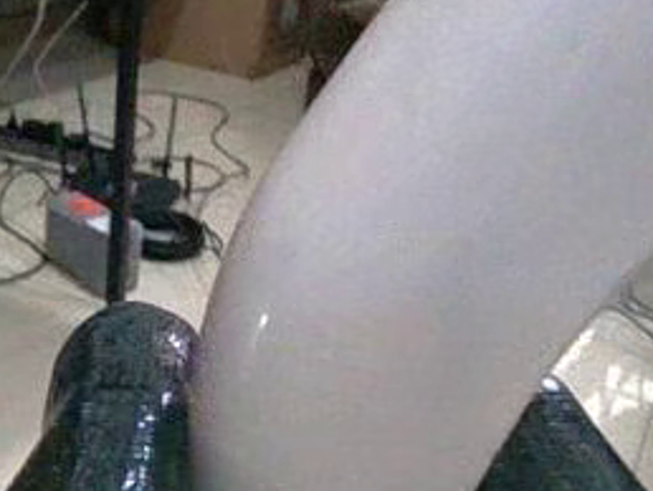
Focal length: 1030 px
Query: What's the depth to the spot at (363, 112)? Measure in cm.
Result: 6.4 centimeters, roughly.
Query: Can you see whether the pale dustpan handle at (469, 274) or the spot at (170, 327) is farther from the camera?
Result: the spot at (170, 327)
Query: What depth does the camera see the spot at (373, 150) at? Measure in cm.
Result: I'd say 6.2 centimeters.
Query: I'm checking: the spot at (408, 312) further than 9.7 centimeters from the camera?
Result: No.
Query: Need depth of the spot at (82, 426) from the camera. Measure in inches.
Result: The spot at (82, 426) sits about 2.7 inches away.
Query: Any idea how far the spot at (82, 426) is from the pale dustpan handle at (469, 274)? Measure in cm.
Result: 2.8 centimeters or so.
